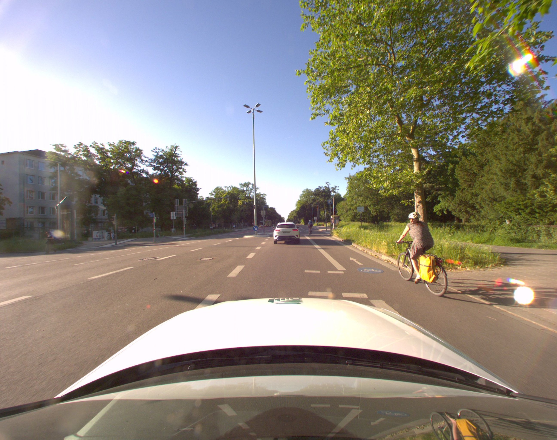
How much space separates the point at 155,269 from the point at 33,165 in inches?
2457

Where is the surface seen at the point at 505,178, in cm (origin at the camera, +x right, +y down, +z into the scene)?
(2394, -423, 2240)

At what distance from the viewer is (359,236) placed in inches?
556

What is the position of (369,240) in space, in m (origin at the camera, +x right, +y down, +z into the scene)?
(4.43, 1.09, 10.60)

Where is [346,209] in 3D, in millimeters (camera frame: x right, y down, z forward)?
(21300, -2993, 69033)

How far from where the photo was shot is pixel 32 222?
43.9 meters

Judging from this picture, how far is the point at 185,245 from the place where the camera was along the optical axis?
49.0 feet

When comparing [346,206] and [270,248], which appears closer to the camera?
[270,248]

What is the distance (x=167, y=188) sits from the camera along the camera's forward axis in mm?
39346

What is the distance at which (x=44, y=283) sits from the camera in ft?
18.5

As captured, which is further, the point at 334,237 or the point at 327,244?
the point at 334,237

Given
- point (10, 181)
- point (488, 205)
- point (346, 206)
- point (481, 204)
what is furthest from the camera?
point (346, 206)

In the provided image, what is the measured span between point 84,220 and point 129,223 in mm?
15364

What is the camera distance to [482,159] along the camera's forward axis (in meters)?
32.2

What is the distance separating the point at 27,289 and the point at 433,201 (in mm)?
70674

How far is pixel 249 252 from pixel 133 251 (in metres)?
8.36

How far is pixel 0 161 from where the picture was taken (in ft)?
140

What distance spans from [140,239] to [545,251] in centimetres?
3687

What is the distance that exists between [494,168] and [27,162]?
82.1 metres

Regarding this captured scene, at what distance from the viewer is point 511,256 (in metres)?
7.25

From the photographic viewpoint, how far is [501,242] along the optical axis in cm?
1109

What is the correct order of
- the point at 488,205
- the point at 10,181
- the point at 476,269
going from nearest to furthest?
the point at 476,269 < the point at 488,205 < the point at 10,181
